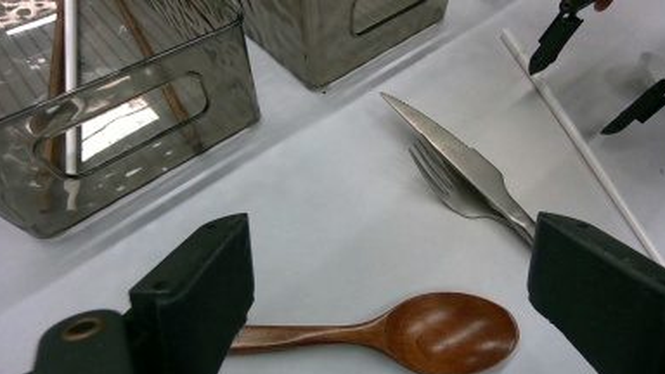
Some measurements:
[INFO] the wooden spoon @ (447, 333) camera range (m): 0.188
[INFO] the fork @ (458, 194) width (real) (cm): 1.9
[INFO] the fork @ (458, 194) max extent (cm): 6.4
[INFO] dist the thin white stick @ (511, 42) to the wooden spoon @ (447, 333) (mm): 258
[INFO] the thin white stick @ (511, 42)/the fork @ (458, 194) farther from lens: thin white stick
